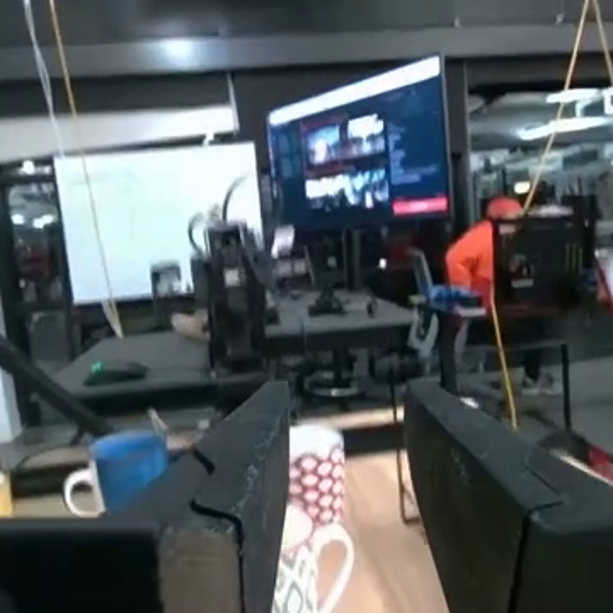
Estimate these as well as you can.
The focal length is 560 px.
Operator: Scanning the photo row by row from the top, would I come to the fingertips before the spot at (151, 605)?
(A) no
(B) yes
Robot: B
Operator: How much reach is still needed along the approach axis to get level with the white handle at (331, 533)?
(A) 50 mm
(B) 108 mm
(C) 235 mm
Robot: C
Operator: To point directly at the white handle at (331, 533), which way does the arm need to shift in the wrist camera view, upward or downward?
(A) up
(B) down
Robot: B
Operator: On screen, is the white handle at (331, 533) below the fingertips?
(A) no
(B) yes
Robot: B
